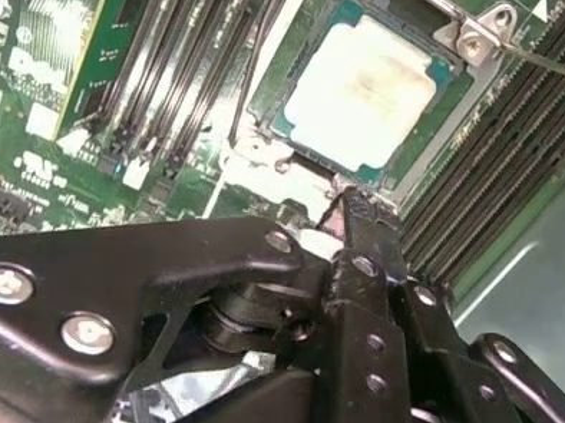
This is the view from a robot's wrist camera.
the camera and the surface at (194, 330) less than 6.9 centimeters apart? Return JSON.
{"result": false}
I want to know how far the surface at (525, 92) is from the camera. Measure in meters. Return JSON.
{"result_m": 0.203}
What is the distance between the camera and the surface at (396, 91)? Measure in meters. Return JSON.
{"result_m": 0.199}
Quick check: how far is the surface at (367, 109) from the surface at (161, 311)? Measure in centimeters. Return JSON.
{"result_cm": 13.3}
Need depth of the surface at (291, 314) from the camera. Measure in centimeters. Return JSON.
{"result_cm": 11.1}
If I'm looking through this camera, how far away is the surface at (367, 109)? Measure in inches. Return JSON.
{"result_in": 8.0}
